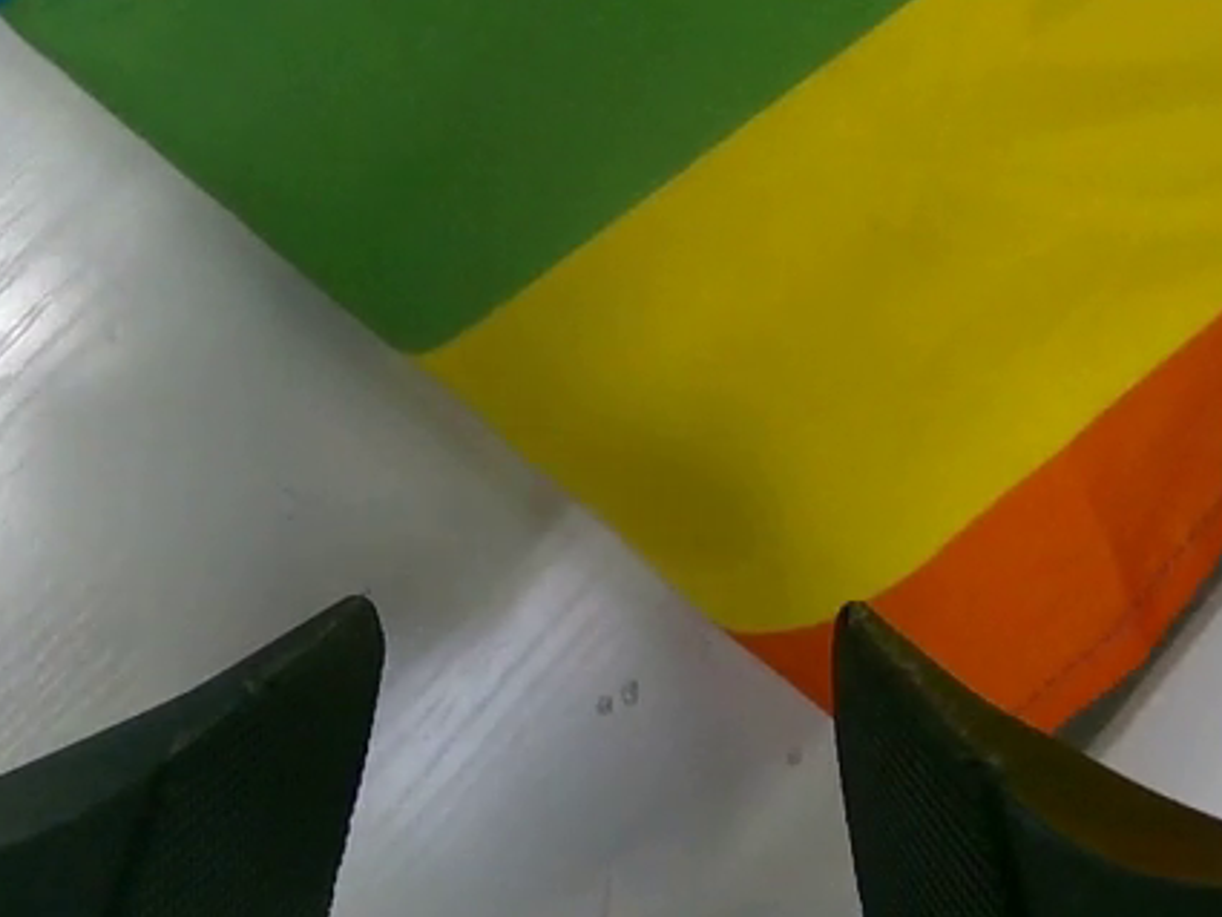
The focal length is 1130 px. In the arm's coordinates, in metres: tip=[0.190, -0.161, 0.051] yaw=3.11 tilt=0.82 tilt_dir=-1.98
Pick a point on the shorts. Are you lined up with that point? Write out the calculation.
Shorts: pixel (872, 171)
Spot straight below the gripper: (511, 562)
Error right in the picture ≈ 0.045 m
Error up in the picture ≈ 0.061 m
Picture right, in the arm's axes = (cos(yaw), sin(yaw)) = (cos(3.11), sin(3.11)) = (-1.000, 0.032)
Picture up, in the arm's axes = (-sin(yaw), cos(yaw)) = (-0.032, -1.000)
Move = error right × picture right + error up × picture up = 0.045 × (-1.000, 0.032) + 0.061 × (-0.032, -1.000) = (-0.047, -0.060) m
Target = tip + move = (0.190, -0.161) + (-0.047, -0.060) = (0.143, -0.221) m
Distance to move = √((-0.047)² + (-0.060)²) = 0.076 m
Lined up (within 0.02 m)? 0.076 ≥ 0.02, so no
